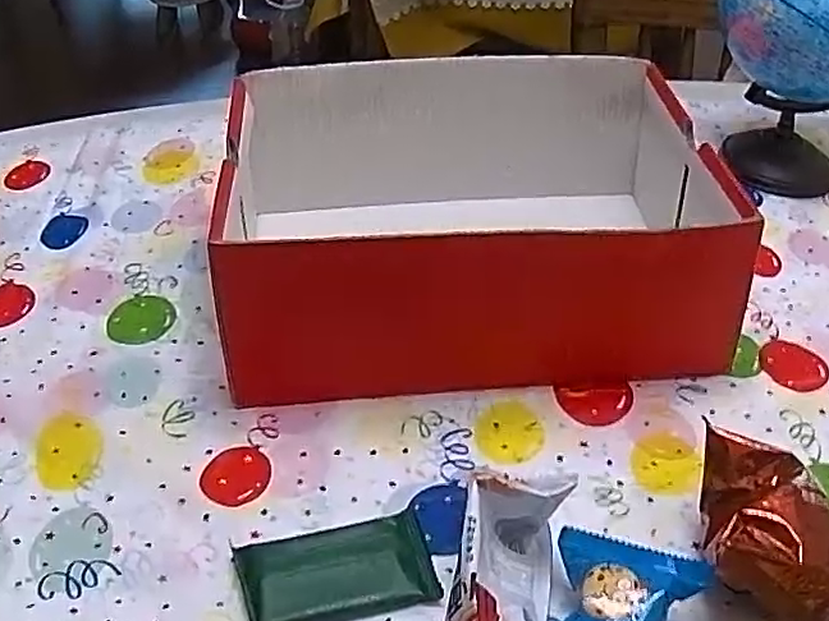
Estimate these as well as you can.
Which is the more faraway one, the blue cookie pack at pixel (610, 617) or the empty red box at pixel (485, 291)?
the empty red box

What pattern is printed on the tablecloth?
Colourful balloons with curly strings

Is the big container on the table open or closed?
Open at the top

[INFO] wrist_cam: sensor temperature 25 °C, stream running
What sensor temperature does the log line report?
The log reports a sensor temperature of 25 °C.

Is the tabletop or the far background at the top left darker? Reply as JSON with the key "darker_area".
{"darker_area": "background"}

